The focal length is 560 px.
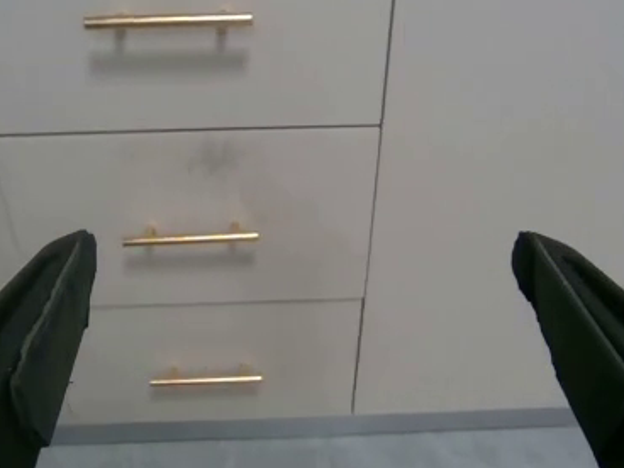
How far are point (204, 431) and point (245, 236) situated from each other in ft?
1.287

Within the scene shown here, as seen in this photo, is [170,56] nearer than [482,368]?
Yes

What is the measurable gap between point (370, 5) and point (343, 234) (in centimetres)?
25.0

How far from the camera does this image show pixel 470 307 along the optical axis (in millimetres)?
752

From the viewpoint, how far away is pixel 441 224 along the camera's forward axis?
0.673 metres

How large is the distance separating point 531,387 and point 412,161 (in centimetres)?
45.0

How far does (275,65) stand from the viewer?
54.8 cm

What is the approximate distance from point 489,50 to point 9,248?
1.828 ft

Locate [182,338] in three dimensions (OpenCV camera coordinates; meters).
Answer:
(-0.172, 0.137, 0.715)

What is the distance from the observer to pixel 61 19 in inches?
19.57

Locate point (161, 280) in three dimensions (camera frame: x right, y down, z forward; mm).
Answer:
(-184, 57, 662)

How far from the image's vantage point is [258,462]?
0.824m

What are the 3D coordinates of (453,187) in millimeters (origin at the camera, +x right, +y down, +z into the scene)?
(158, -52, 648)

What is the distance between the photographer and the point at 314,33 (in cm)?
53.8

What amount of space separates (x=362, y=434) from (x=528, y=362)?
0.901 ft

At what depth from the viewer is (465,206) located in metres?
0.664

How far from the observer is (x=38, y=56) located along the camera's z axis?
0.511 metres

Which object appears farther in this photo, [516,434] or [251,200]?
[516,434]

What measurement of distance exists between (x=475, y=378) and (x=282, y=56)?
0.550m

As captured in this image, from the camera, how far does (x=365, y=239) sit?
26.38 inches

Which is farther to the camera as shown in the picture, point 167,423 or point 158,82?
point 167,423
